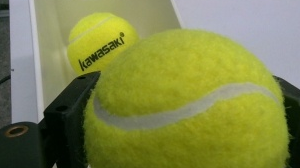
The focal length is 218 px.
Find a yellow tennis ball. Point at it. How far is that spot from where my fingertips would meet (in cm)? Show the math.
Where the fingertips would meet: pixel (171, 95), depth ≈ 10.8 cm
Yellow tennis ball: pixel (100, 40), depth ≈ 17.5 cm
Ahead = object depth − fingertip depth = 17.5 − 10.8 = 6.7 cm
Right of the fingertips ≈ -5.4 cm
Down from the fingertips ≈ -4.8 cm
Total distance = √(ahead² + right² + down²) = √(6.7² + (-5.4)² + (-4.8)²) = 9.9 cm
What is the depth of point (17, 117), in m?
0.20
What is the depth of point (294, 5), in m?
0.34
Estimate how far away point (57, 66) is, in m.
0.19
